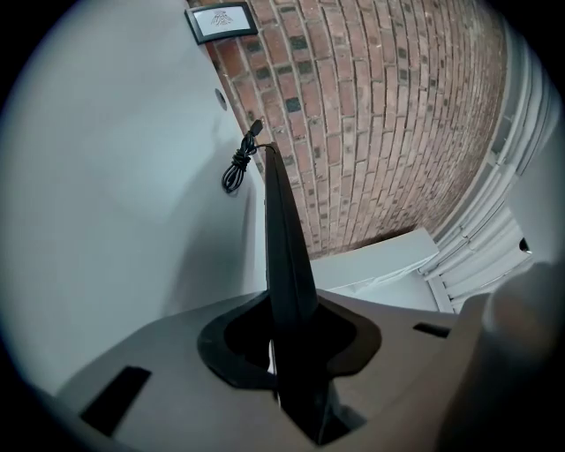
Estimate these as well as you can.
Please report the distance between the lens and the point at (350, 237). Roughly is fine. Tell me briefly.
Roughly 93 cm from the viewpoint.
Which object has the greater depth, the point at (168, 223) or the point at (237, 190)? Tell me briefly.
That's the point at (237, 190).
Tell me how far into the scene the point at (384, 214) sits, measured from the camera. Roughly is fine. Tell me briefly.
Around 76 cm.
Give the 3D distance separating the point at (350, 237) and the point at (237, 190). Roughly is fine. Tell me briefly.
Around 90 cm.
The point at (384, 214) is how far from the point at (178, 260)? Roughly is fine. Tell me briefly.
About 102 cm apart.
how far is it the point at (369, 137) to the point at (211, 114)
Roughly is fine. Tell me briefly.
They're about 52 cm apart.
